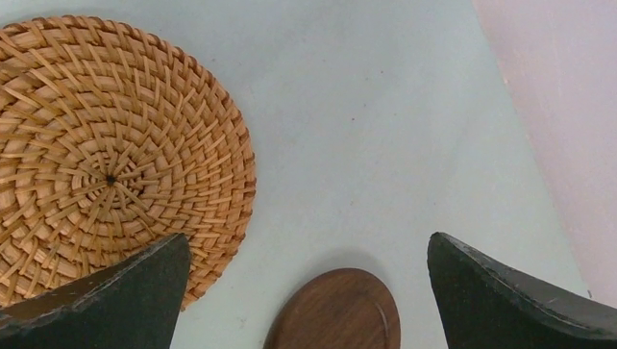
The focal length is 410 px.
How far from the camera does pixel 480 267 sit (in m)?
0.10

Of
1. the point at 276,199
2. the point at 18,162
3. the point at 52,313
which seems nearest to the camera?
the point at 52,313

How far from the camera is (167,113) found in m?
0.15

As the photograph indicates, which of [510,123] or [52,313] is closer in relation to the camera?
[52,313]

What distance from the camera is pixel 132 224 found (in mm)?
143

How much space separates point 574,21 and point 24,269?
0.31 meters

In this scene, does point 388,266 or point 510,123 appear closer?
point 388,266

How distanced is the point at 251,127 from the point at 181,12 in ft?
0.17

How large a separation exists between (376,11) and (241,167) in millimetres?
116

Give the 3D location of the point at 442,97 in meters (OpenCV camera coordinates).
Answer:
(0.084, -0.048, 0.260)

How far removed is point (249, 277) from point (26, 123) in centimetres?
9.9

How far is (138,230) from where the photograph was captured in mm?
144

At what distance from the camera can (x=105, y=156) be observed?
13.8cm

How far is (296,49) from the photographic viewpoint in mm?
189

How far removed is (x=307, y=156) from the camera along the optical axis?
0.637ft

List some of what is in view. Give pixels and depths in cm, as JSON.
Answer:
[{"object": "woven tan coaster", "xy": [75, 162], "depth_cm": 13.2}, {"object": "dark brown wooden coaster", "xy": [330, 344], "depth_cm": 20.0}]

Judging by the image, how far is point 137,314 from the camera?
105 millimetres

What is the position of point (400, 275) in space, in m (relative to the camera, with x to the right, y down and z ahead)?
(0.054, 0.059, 0.240)
